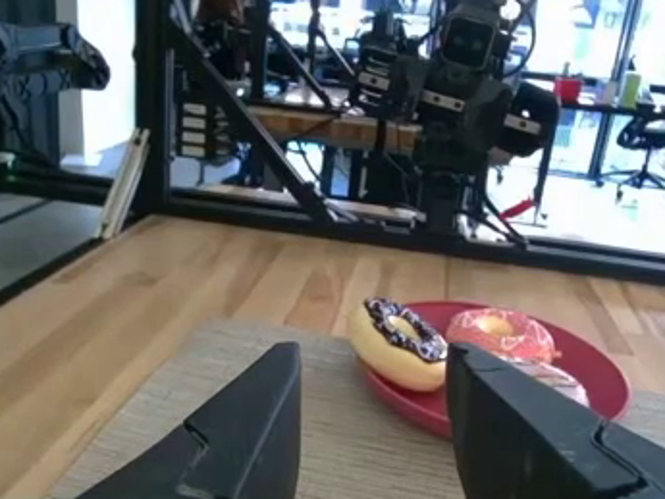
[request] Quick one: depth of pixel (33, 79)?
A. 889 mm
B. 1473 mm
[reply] A.
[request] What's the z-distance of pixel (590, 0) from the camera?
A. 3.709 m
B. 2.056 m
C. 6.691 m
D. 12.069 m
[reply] A.
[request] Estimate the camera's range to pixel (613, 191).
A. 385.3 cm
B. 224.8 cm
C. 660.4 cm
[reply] A.
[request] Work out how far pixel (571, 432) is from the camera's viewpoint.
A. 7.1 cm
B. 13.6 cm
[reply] A.
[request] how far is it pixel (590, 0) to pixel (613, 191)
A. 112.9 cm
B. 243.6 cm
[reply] A.
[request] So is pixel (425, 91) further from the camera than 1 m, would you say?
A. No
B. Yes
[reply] A.
